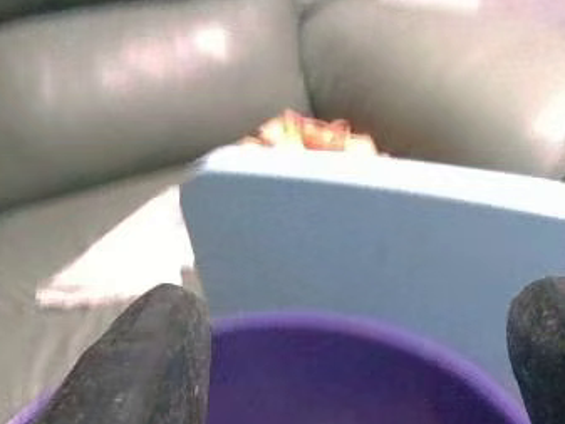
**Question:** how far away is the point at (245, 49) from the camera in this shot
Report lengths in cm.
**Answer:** around 100.7 centimeters

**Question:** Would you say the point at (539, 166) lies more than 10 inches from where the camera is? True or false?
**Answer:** true

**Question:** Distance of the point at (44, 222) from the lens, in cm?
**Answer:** around 90.0 centimeters

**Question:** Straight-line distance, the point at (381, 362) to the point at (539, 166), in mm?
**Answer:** around 385 millimeters

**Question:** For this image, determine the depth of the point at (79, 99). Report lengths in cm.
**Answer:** around 95.3 centimeters

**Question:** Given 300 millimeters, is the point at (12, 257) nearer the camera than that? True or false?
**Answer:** false

